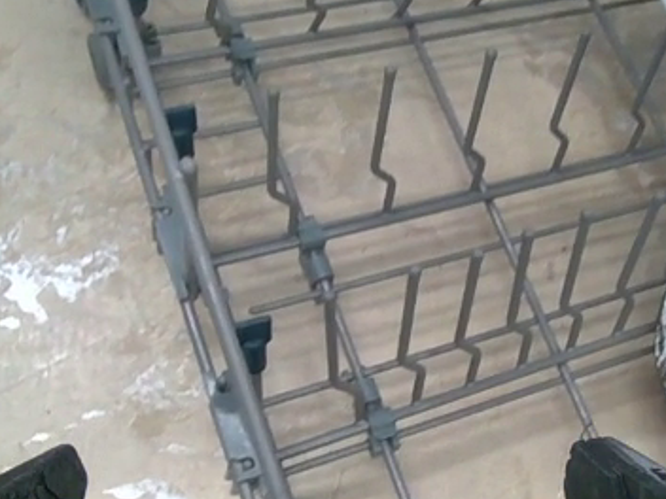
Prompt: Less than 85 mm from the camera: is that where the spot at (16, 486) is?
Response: No.

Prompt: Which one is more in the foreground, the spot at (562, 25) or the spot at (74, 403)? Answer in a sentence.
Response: For the spot at (562, 25) versus the spot at (74, 403), closer to the camera is the spot at (74, 403).

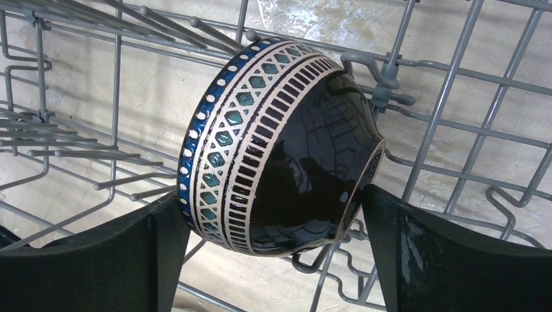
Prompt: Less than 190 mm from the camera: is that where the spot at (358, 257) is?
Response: No.

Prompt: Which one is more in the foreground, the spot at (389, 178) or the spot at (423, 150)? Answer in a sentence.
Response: For the spot at (389, 178) versus the spot at (423, 150), closer to the camera is the spot at (423, 150).

